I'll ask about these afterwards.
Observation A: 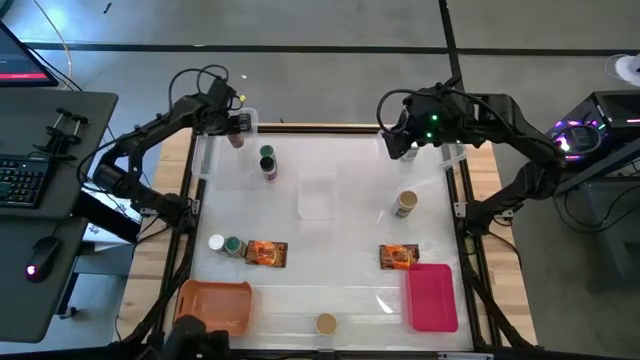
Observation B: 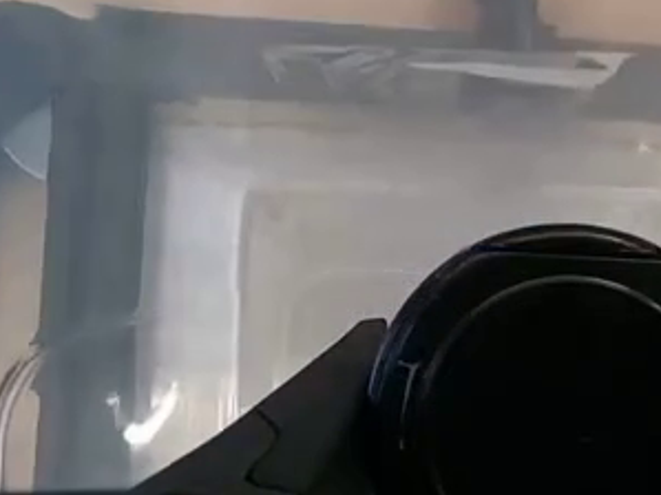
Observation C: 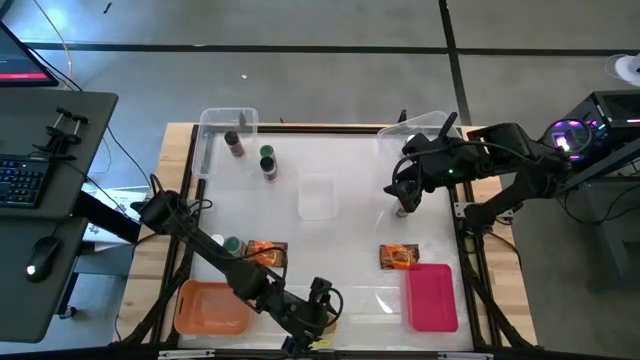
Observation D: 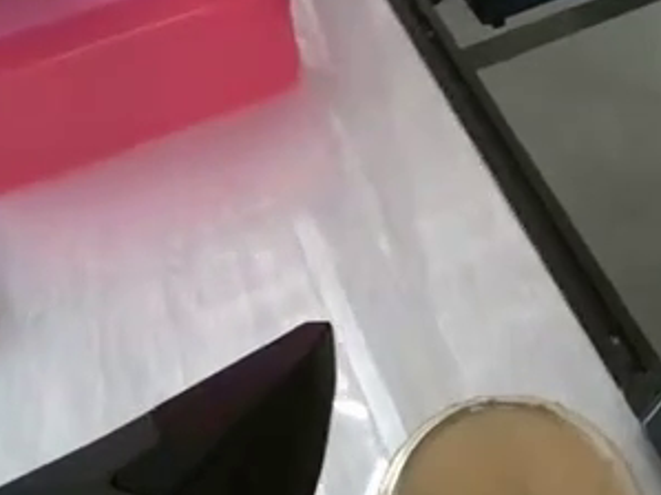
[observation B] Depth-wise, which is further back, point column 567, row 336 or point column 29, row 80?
point column 29, row 80
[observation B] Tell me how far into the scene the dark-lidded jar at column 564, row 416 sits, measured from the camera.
3 in
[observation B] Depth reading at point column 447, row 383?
3 in
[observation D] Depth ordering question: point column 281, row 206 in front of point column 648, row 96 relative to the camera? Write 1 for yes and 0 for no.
1
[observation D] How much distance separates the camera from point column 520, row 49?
54 in
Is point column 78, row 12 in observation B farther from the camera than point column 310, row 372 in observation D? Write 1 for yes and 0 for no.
1
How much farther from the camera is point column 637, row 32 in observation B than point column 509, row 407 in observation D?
2 in
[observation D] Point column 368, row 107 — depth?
14 in
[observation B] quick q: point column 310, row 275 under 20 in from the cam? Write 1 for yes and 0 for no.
1
